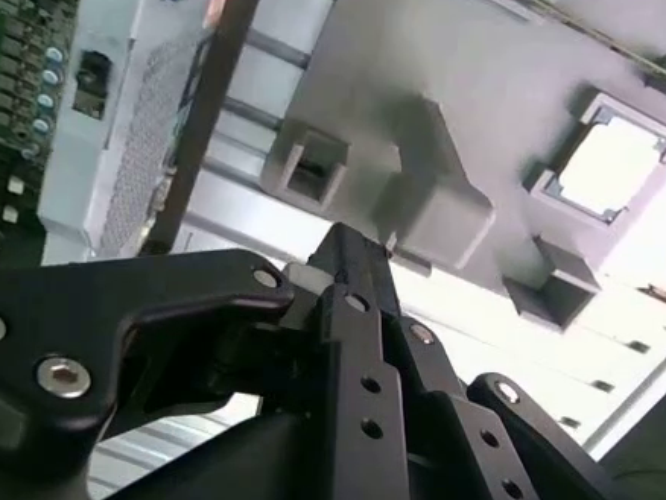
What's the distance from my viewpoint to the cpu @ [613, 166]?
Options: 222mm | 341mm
341mm
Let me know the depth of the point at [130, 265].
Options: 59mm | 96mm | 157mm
96mm
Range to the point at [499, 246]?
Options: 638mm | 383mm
383mm
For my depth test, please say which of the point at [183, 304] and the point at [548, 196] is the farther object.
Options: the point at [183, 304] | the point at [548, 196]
the point at [548, 196]
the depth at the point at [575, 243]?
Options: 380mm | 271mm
380mm
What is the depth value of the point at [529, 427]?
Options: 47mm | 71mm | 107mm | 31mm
107mm
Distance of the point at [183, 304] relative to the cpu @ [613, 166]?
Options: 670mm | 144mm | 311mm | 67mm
311mm
